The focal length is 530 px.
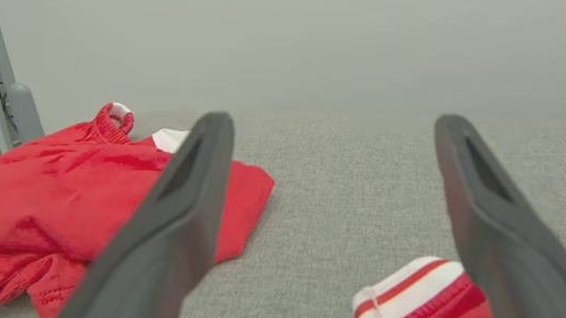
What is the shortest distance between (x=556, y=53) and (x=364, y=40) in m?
0.264

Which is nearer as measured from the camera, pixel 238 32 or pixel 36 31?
pixel 238 32

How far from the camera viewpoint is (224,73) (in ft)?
2.718

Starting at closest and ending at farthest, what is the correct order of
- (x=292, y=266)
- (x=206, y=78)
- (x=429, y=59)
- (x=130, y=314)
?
(x=130, y=314)
(x=292, y=266)
(x=429, y=59)
(x=206, y=78)

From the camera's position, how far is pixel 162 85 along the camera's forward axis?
0.874 meters

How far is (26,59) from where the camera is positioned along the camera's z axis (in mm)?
923

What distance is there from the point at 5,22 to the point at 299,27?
49.2 cm

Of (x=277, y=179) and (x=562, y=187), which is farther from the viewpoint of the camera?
(x=277, y=179)

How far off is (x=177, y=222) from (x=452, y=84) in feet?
2.339

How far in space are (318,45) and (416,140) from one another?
380mm

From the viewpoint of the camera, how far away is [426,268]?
8.86 inches

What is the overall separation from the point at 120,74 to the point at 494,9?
58.9cm

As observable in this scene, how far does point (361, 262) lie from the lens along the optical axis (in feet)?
0.987

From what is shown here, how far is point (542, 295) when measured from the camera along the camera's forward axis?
6.6cm

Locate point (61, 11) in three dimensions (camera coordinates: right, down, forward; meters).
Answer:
(-0.344, -0.232, 0.851)

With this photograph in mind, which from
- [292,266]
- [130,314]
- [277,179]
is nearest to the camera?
[130,314]

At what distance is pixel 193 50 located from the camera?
0.823 m

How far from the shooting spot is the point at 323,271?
11.81 inches

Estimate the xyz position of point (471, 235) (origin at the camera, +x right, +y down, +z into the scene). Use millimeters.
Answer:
(29, 12, 82)

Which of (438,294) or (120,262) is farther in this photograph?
(438,294)

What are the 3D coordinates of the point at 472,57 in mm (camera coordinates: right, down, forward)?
(264, -139, 705)

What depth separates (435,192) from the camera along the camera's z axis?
0.350 m
